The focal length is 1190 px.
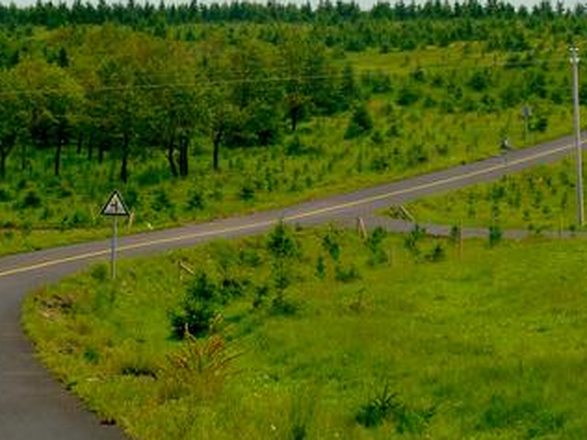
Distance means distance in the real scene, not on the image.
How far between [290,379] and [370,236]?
92.0 ft

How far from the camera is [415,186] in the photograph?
71415 mm

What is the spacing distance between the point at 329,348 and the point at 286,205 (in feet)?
134

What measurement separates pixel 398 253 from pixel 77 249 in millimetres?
15272

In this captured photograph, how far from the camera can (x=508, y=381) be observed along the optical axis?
22.4 metres

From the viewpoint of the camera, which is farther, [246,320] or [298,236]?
[298,236]

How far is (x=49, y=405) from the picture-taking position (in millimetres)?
16977

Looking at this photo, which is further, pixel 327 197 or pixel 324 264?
pixel 327 197

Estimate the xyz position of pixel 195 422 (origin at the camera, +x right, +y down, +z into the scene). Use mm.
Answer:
(-1107, 2282, 13820)

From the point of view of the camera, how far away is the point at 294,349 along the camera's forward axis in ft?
96.4

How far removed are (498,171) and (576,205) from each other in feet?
46.3

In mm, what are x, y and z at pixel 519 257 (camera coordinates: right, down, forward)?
(7919, 1281, 42255)

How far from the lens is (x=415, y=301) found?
3588 centimetres

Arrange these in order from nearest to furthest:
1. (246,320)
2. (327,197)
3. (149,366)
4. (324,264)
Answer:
1. (149,366)
2. (246,320)
3. (324,264)
4. (327,197)

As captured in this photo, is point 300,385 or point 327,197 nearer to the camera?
point 300,385

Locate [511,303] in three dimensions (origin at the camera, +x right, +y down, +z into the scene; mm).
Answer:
(6042, 2290, 33459)

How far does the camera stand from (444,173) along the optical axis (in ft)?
248

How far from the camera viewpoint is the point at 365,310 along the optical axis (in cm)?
3472

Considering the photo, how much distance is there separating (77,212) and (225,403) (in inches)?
2381

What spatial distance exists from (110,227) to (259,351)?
117 feet

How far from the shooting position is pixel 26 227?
72104 mm

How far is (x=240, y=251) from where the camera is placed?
2054 inches

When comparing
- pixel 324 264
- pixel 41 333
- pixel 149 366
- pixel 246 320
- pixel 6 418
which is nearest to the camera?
pixel 6 418
